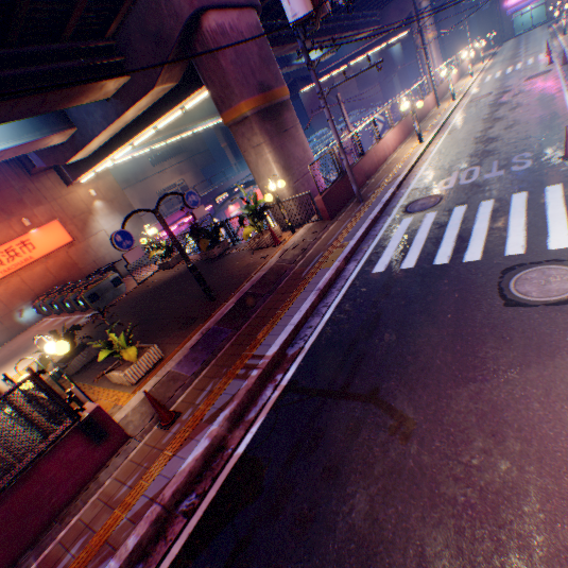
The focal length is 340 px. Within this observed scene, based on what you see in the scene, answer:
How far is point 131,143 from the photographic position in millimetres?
18902

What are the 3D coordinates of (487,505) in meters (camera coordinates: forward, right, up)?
(3.35, 2.11, -2.30)

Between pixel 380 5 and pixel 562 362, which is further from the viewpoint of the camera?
pixel 380 5

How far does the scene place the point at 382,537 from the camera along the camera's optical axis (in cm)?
357

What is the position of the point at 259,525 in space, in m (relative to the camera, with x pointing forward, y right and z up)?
(4.36, -0.30, -3.12)

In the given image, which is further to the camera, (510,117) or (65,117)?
(65,117)

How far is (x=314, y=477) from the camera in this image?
4.56 meters

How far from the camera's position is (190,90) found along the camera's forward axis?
1450 centimetres

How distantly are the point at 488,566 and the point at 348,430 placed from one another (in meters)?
2.21

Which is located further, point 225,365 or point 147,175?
point 147,175

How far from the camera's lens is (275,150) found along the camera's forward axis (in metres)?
13.6

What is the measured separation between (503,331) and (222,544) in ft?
16.5

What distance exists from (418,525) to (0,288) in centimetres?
2485

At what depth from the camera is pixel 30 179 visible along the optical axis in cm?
2236

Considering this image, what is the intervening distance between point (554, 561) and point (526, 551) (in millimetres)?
211

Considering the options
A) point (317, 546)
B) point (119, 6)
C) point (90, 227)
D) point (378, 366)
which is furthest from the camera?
point (90, 227)

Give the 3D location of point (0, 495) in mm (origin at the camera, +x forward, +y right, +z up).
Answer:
(5268, -4191, -3151)

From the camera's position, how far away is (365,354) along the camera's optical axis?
617 cm

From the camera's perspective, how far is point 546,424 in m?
3.73

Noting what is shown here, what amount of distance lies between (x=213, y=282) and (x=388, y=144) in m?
12.4

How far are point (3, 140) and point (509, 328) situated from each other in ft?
64.0

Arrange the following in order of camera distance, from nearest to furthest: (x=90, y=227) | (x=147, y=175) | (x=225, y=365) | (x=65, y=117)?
1. (x=225, y=365)
2. (x=65, y=117)
3. (x=90, y=227)
4. (x=147, y=175)

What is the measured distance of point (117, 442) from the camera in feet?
22.1
